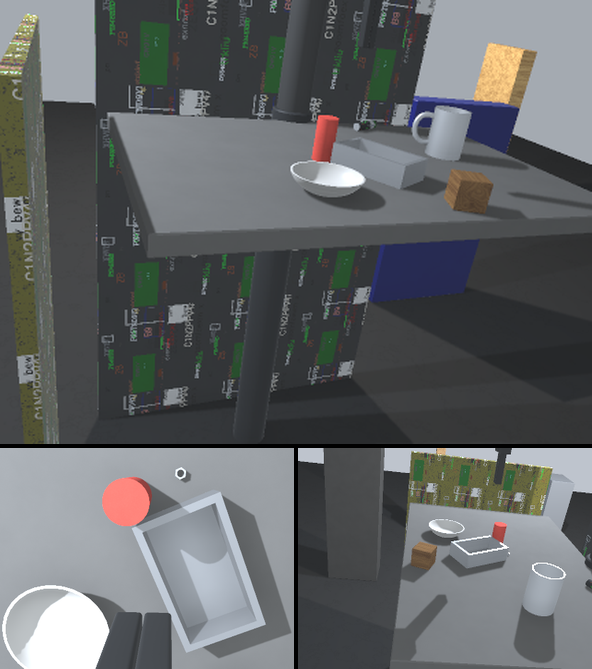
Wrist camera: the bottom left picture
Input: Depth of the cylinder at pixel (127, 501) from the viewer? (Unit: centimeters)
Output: Maybe 23.4 cm.
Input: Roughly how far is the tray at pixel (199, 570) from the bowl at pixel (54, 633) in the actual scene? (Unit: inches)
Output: They're about 6.7 in apart.
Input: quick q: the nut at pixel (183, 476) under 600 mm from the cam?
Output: Yes.
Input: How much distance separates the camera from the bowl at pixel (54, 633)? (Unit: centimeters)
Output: The depth is 34.3 cm.
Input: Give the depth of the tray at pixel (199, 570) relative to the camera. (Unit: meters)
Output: Close to 0.319 m.
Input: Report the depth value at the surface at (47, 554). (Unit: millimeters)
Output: It's about 324 mm away.
